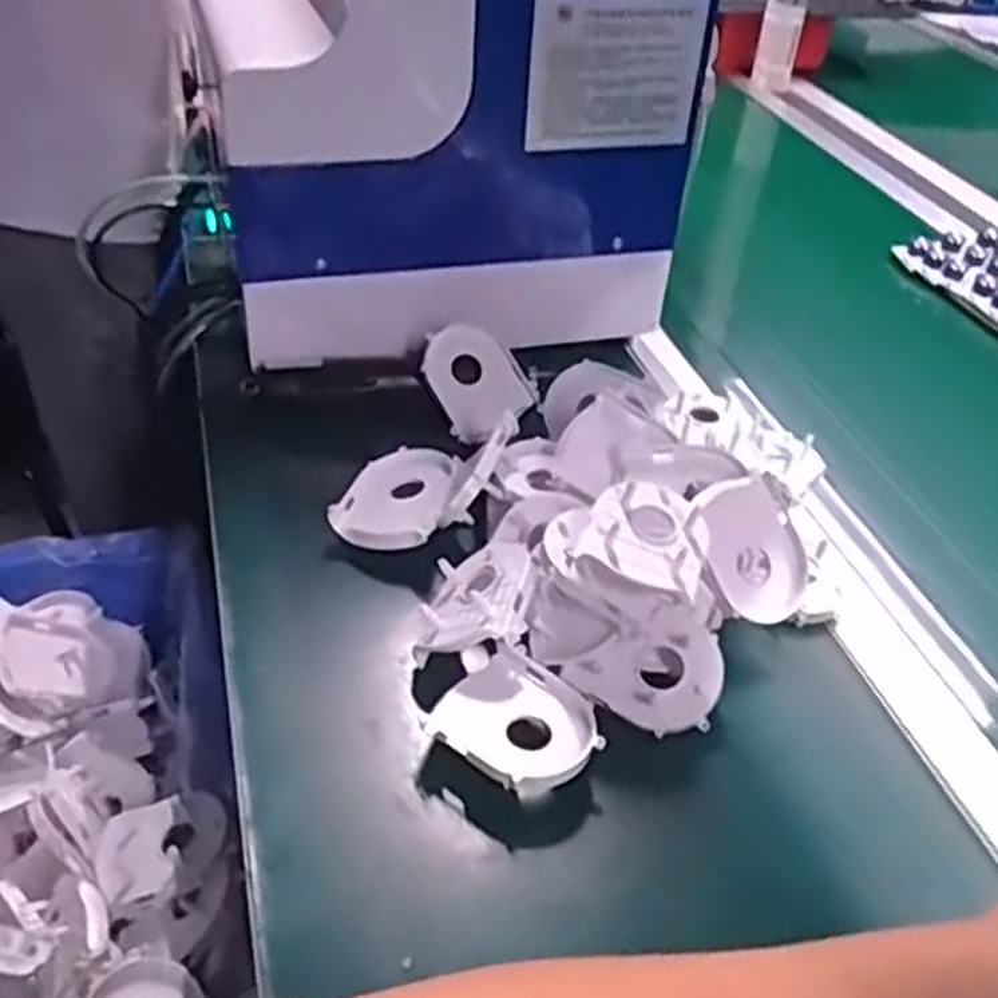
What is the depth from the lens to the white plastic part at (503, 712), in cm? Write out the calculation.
Edges: (461, 680), (582, 770)
Actual size across the view ≈ 7.8 cm
Size in the image = √((582 − 461)² + (770 − 680)²) = 151 px
Focal length ≈ 1010 px
Depth = focal length × actual size ÷ size in the image = 1010 × 7.8 ÷ 151 = 52.2 cm
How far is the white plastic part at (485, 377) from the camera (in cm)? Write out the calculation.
Edges: (433, 334), (496, 427)
Actual size across the view ≈ 8.1 cm
Size in the image = √((496 − 433)² + (427 − 334)²) = 112 px
Depth = focal length × actual size ÷ size in the image = 1010 × 8.1 ÷ 112 = 73.0 cm
